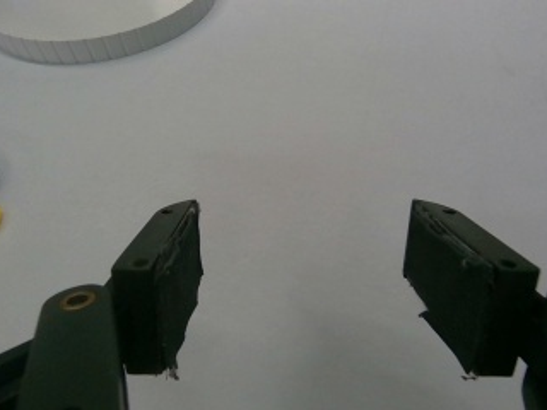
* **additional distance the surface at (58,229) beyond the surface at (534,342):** 9.5 cm.
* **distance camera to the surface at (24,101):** 21.0 cm.
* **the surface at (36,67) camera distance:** 22.8 cm.
